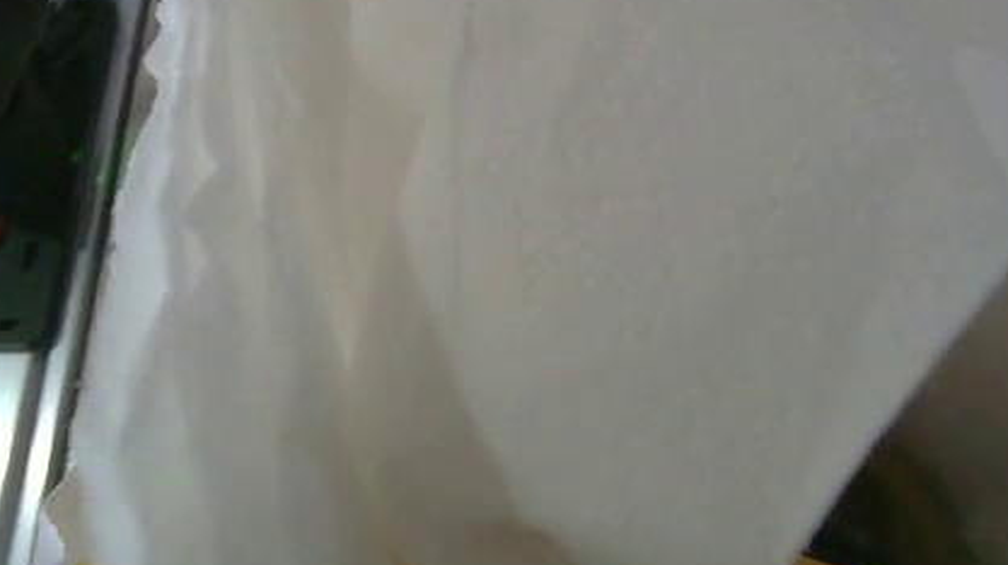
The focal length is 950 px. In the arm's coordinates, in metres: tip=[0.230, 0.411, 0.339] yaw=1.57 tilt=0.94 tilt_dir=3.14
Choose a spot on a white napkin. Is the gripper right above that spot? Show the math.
White napkin: pixel (571, 233)
Spot straight below the gripper: (429, 518)
Gap right in the image ≈ 0.010 m
Gap up in the image ≈ 0.015 m
Image right, in the arm's axes = (cos(yaw), sin(yaw)) = (cos(1.57), sin(1.57)) = (0.001, 1.000)
Image up, in the arm's axes = (-sin(yaw), cos(yaw)) = (-1.000, 0.001)
Move = gap right × image right + gap up × image up = 0.010 × (0.001, 1.000) + 0.015 × (-1.000, 0.001) = (-0.015, 0.010) m
New position = tip + move = (0.230, 0.411) + (-0.015, 0.010) = (0.215, 0.421) m
Distance to move = √((-0.015)² + 0.010²) = 0.018 m
Lined up (within 0.02 m)? 0.018 < 0.02, so yes
